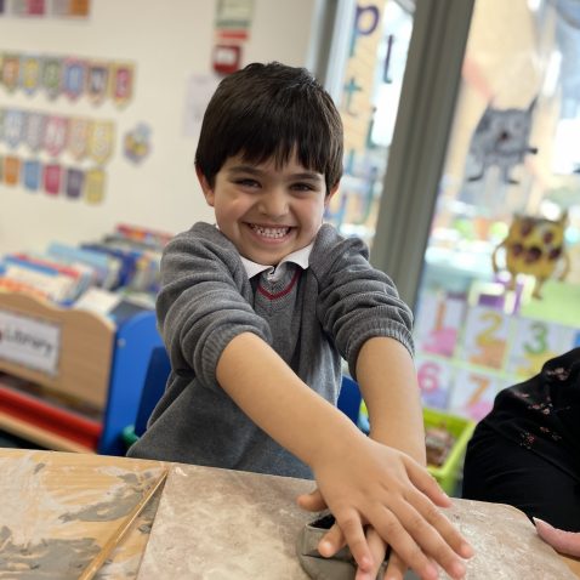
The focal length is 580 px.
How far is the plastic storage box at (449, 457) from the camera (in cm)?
160.8
